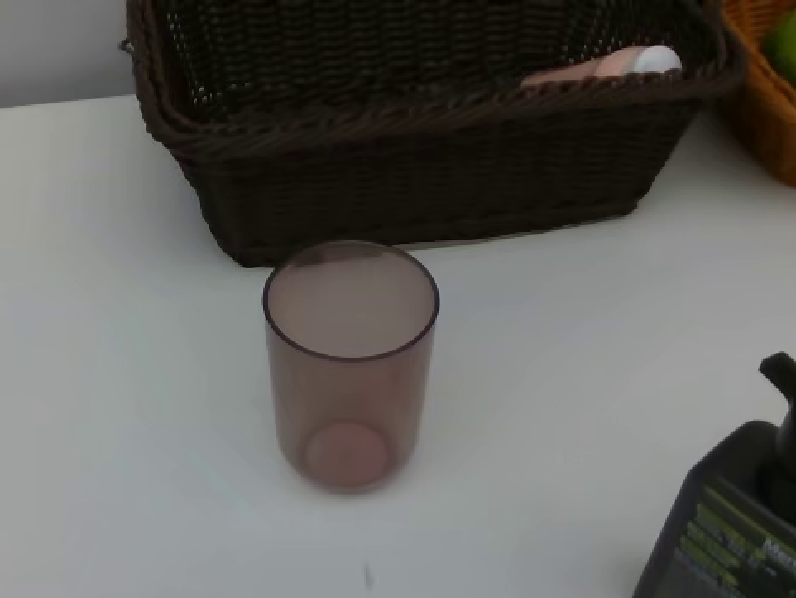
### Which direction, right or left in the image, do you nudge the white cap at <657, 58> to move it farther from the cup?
Right.

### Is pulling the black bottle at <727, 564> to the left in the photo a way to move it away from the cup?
No.

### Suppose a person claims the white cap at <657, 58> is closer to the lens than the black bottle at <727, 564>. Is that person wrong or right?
Wrong.

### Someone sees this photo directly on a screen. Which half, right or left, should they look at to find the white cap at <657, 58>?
Right.

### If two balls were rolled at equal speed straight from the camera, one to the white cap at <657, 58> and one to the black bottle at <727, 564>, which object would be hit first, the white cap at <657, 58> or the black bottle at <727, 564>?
The black bottle.

